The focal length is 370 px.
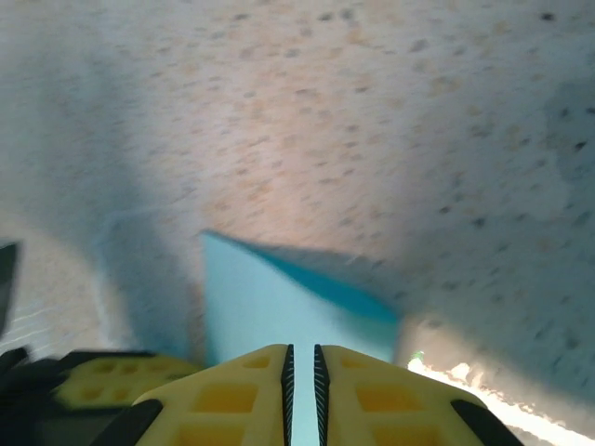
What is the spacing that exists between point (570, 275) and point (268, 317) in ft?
0.320

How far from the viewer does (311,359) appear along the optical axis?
131 millimetres

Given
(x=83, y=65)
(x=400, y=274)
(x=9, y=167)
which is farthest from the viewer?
(x=9, y=167)

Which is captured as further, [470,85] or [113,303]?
[113,303]

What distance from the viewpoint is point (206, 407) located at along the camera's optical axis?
70 millimetres

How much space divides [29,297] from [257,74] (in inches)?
14.21

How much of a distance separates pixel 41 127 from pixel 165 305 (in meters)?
0.162

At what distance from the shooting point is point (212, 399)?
70 mm

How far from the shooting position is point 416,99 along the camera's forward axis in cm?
9.0

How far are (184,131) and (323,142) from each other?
2.73 inches

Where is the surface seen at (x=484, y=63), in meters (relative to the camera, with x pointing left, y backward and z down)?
(-0.041, -0.079, -0.036)

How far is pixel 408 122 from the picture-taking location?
9.2cm

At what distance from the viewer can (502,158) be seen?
3.19 inches

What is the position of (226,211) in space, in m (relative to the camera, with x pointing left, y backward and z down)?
(0.028, -0.143, -0.006)

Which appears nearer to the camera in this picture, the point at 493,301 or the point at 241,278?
the point at 493,301

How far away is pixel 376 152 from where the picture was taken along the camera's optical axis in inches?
3.91

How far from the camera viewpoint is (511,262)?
0.276ft

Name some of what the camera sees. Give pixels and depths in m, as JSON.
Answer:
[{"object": "paper", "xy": [270, 297], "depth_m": 0.137}]
